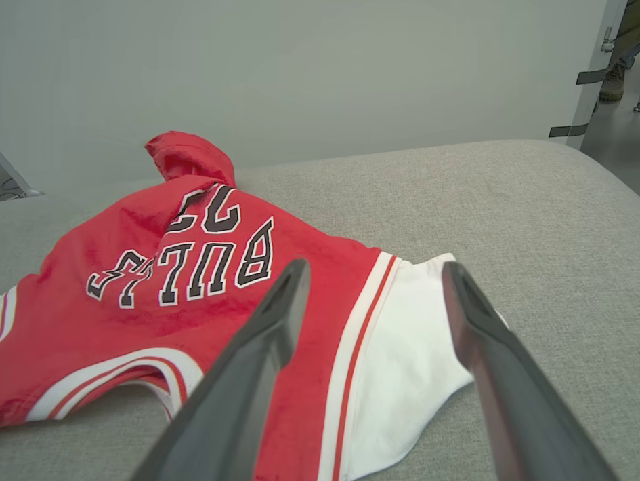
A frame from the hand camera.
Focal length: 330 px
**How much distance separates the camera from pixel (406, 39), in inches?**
19.4

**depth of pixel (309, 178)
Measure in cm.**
41.0

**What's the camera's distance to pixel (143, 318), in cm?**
25.6

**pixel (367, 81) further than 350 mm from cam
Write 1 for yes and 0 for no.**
1

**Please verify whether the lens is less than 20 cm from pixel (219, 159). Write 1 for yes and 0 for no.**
0

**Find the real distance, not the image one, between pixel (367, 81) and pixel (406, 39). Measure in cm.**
8.6

